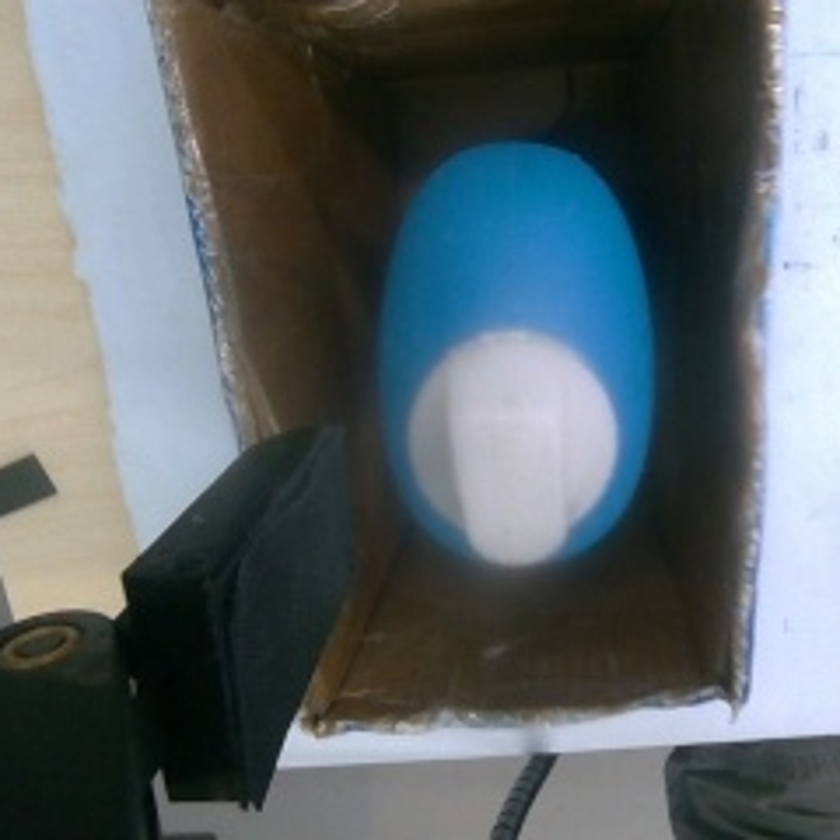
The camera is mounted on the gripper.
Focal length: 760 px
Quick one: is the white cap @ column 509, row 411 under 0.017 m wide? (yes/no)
No
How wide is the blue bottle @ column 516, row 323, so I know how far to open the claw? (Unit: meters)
0.050 m wide.
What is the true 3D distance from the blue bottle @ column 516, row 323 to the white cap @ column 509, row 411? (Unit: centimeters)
Best guess: 2.1 cm.
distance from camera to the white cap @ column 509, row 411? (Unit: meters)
That's 0.112 m.
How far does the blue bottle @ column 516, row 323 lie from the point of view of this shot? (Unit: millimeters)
Depth: 127 mm.
